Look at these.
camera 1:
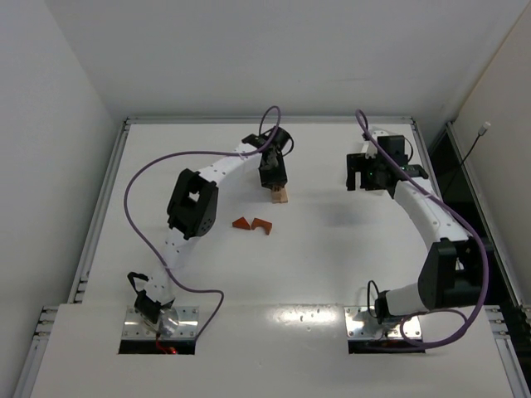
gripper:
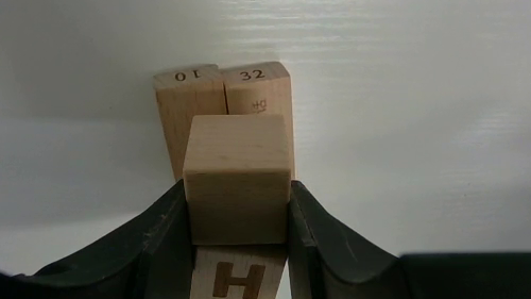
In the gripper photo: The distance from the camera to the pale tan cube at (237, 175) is 11 centimetres.
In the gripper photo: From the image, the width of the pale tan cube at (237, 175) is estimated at 3 centimetres.
